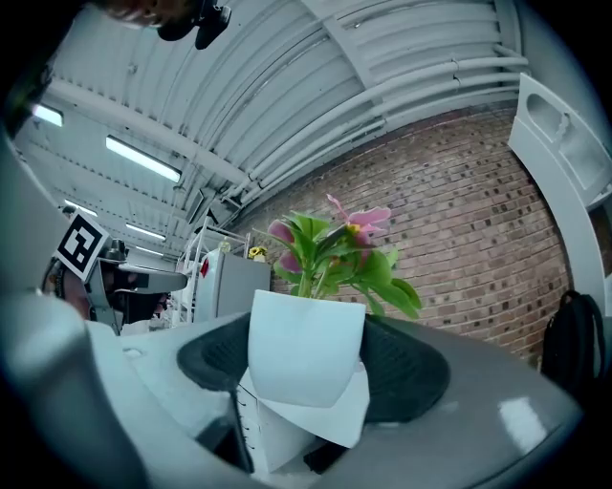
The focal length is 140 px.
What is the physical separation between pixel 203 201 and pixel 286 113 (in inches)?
71.39

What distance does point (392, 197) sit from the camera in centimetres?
93.4

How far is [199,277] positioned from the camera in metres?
1.194

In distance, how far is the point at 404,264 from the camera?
77.3cm

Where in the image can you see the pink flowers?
(370, 218)

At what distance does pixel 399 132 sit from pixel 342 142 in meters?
0.565

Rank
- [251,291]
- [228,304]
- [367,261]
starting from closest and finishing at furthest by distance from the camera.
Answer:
[367,261] → [228,304] → [251,291]

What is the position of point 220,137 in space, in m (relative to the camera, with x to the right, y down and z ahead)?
(-1.057, -1.313, 1.398)

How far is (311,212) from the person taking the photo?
138.4 cm

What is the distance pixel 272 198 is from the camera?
1951 millimetres

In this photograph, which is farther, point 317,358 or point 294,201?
point 294,201

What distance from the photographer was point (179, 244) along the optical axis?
3487 mm

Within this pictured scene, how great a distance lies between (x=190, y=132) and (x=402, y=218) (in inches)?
95.28

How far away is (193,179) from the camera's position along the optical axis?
1894 mm

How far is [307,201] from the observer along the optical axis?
1.469 meters

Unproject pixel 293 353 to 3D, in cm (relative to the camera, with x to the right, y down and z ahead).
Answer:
(-0.7, 5.7, 6.3)

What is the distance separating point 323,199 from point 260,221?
1.001 metres

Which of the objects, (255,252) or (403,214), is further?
(255,252)
